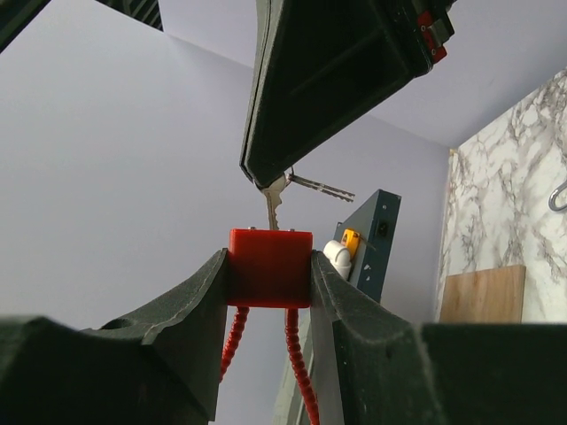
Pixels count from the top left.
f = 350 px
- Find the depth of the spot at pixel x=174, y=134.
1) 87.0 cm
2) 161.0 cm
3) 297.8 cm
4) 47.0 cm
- 1
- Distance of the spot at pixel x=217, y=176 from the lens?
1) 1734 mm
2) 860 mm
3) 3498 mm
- 2
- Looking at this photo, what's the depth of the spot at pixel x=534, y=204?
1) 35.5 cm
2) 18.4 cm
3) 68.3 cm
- 3
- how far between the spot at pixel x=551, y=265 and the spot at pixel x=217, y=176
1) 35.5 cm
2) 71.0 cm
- 2
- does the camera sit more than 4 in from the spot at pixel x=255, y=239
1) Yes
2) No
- 1
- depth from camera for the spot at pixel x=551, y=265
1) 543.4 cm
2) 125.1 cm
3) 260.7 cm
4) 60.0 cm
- 4
